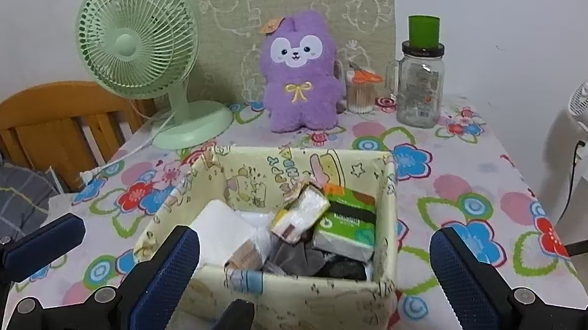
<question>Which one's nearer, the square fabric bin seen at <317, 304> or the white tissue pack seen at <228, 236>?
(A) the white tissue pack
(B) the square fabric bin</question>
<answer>B</answer>
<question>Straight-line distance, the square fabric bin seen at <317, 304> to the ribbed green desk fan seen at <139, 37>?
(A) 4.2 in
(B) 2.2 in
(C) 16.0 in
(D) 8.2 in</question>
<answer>C</answer>
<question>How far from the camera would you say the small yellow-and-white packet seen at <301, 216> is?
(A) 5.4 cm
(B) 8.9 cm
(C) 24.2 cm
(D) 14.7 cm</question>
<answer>C</answer>
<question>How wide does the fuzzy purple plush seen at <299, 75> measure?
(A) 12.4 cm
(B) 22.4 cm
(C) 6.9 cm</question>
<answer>A</answer>
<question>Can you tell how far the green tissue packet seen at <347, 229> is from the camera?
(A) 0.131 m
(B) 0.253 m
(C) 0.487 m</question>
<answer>B</answer>
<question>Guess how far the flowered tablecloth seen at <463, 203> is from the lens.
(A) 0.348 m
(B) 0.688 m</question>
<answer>A</answer>
